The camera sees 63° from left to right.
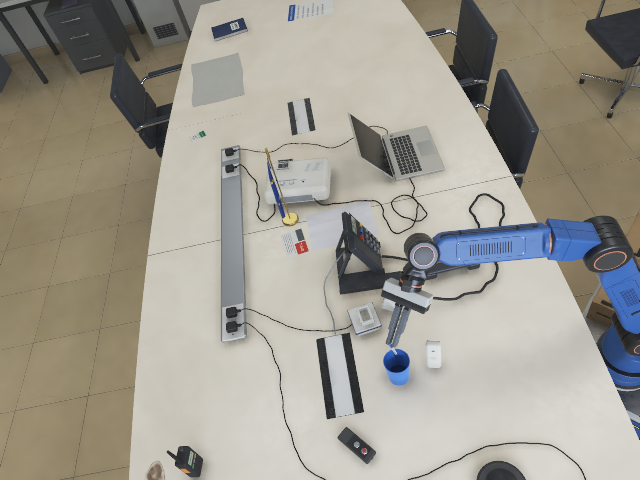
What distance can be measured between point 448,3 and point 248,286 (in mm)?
3609

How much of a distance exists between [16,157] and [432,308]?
385.2cm

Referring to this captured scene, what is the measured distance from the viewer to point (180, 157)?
2612 millimetres

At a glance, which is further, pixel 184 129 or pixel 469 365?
pixel 184 129

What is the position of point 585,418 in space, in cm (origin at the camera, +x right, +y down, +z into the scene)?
(76.1, 51.2, 149.3)

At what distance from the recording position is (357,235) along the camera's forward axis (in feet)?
6.082

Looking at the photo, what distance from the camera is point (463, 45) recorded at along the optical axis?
9.545 feet

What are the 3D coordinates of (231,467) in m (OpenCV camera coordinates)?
(-0.270, 0.695, 1.591)

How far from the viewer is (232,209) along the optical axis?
2277mm

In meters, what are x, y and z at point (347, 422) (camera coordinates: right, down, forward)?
(0.085, 0.565, 1.612)

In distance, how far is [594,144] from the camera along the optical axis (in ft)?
10.347

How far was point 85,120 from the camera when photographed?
439.1cm

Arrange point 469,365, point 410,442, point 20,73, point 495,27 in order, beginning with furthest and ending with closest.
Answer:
point 20,73
point 495,27
point 469,365
point 410,442

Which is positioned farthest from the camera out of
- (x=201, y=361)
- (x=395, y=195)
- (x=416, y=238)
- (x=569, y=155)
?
(x=569, y=155)

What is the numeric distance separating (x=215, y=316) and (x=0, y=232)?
2546 mm

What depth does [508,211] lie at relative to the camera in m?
2.015

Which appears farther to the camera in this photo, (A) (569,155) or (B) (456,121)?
(A) (569,155)

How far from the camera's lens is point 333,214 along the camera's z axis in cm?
217.4

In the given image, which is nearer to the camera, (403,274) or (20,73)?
(403,274)

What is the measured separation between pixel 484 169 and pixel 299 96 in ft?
3.568

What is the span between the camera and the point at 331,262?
2017 mm

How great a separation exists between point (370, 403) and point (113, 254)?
2281mm

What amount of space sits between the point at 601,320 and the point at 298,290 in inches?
49.42
